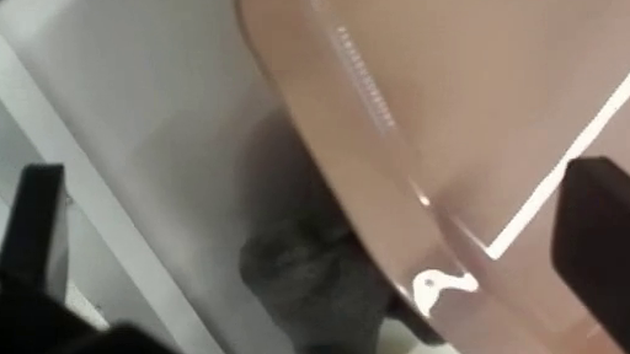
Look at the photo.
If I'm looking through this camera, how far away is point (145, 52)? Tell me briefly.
Along the camera's viewing axis, point (145, 52) is 200 mm out.
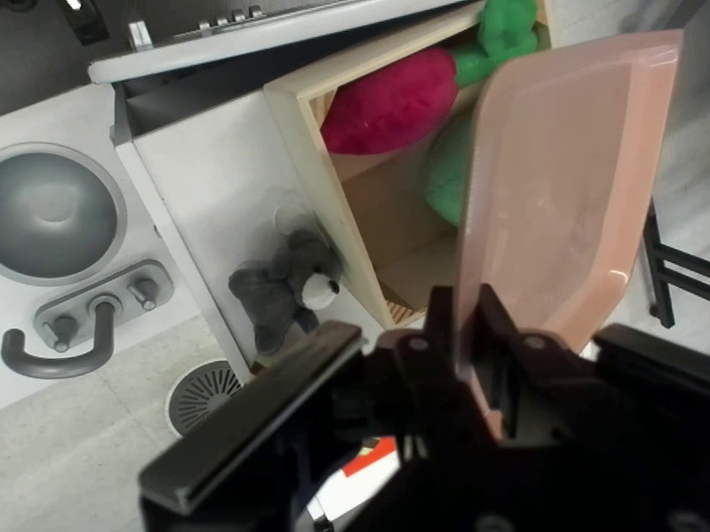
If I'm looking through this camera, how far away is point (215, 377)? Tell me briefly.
Along the camera's viewing axis, point (215, 377) is 1208 mm out.
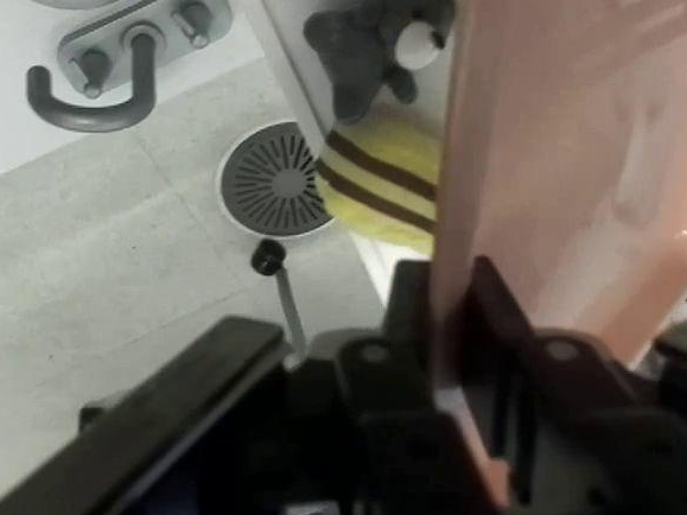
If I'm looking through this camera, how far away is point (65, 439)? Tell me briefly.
Along the camera's viewing axis, point (65, 439) is 1728 mm out.
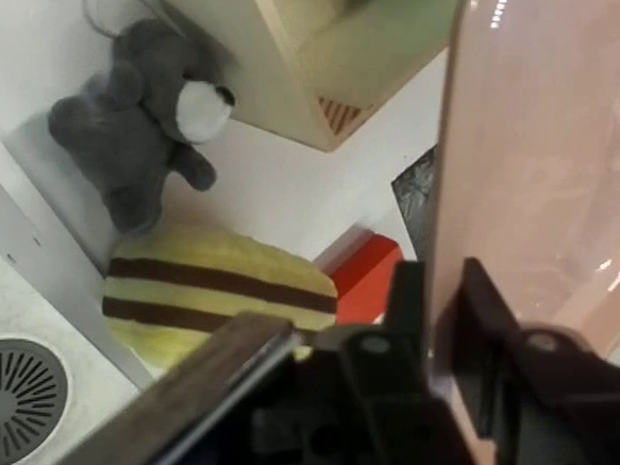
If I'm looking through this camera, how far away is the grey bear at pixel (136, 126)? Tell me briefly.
Along the camera's viewing axis, the grey bear at pixel (136, 126) is 242 mm out.
